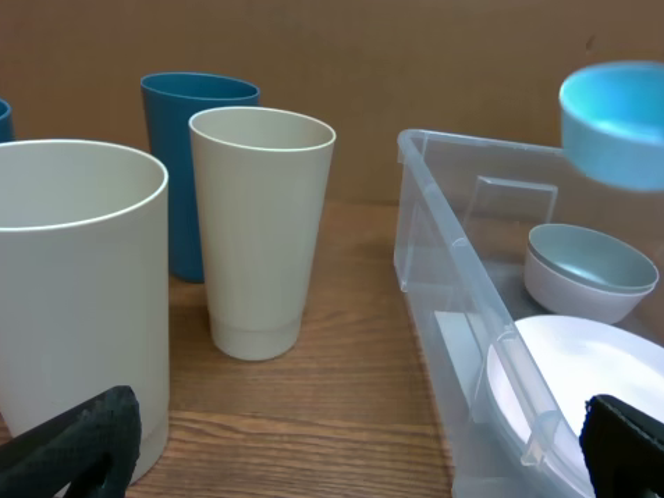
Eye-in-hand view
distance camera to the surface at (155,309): 8 in
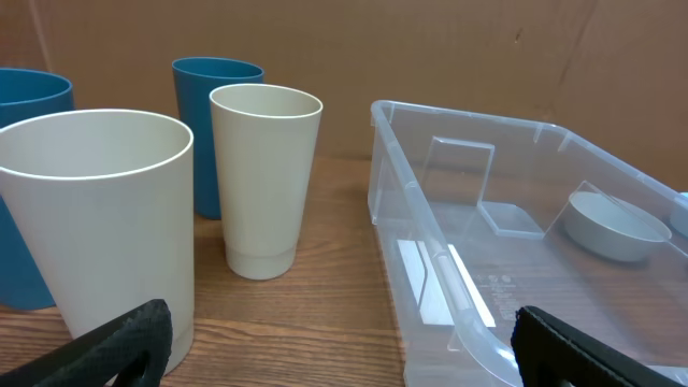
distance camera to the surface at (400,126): 18 in
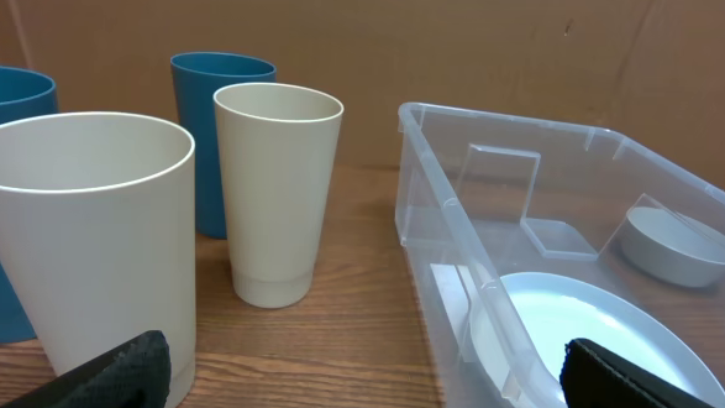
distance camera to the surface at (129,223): 6 in
